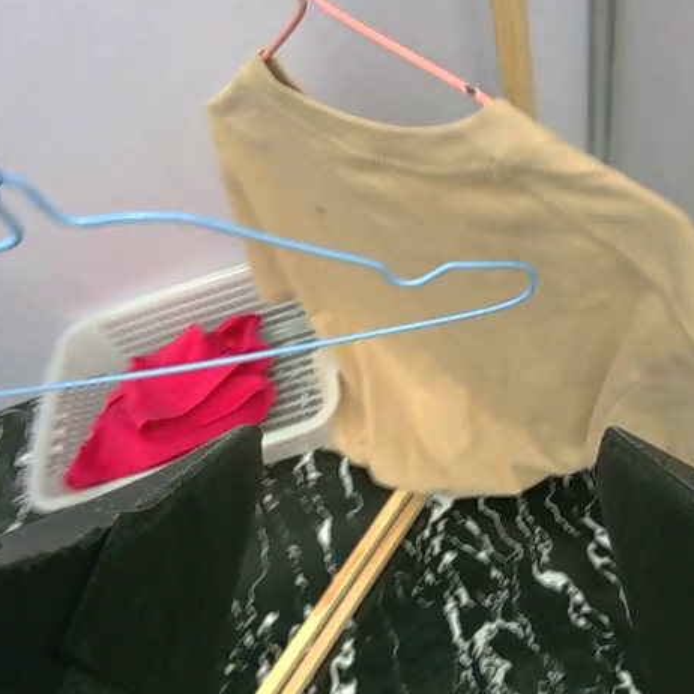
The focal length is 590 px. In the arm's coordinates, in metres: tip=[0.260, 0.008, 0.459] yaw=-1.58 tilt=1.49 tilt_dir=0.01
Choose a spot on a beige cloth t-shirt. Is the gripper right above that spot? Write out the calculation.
Beige cloth t-shirt: pixel (639, 335)
Spot straight below the gripper: (545, 679)
Offset right in the image ≈ 0.082 m
Offset up in the image ≈ 0.113 m
Image right, in the arm's axes = (cos(yaw), sin(yaw)) = (cos(-1.58), sin(-1.58)) = (-0.009, -1.000)
Image up, in the arm's axes = (-sin(yaw), cos(yaw)) = (1.000, -0.009)
Move = offset right · image right + offset up · image up = 0.082 · (-0.009, -1.000) + 0.113 · (1.000, -0.009) = (0.112, -0.083) m
Target = tip + move = (0.260, 0.008) + (0.112, -0.083) = (0.372, -0.075) m
Length of the move = √(0.112² + (-0.083)²) = 0.139 m
Lined up (within 0.02 m)? 0.139 ≥ 0.02, so no
